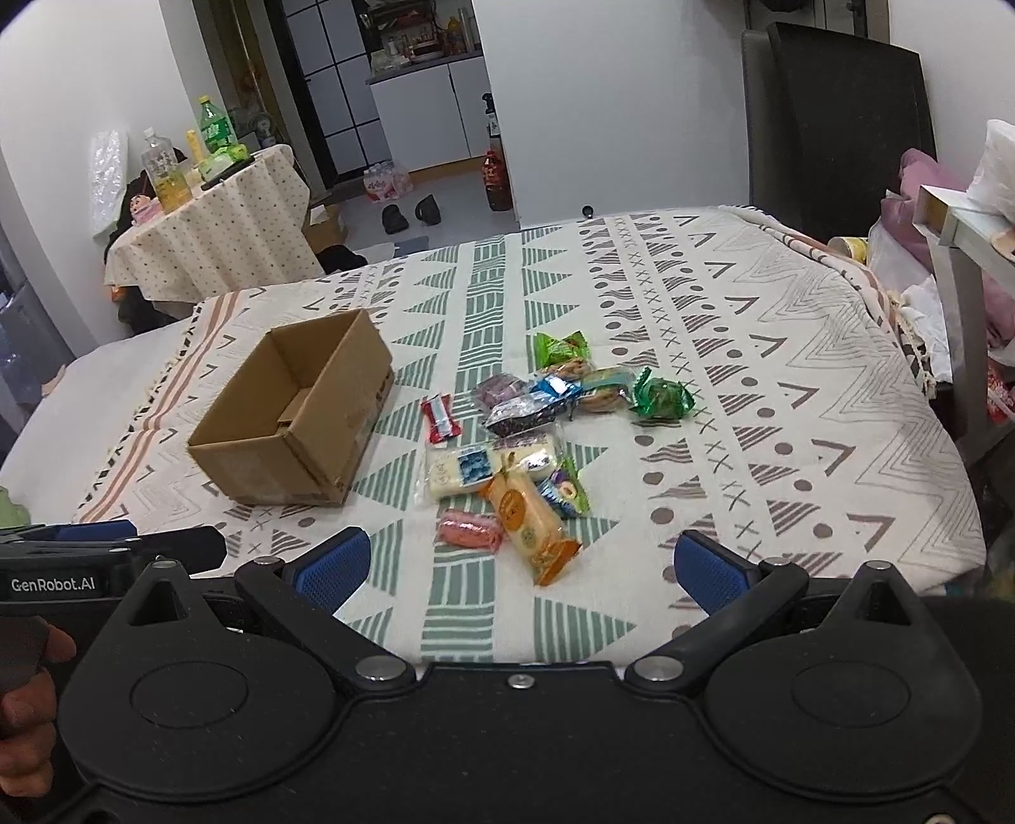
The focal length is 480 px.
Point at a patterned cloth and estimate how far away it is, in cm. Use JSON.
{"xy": [812, 453], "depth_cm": 35.2}
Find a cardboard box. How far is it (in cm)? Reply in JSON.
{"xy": [252, 456], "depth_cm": 36.9}
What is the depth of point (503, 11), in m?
1.095
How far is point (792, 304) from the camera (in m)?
0.485
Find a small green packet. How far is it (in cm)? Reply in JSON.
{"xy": [551, 350], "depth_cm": 50.5}
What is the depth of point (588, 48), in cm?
118.8
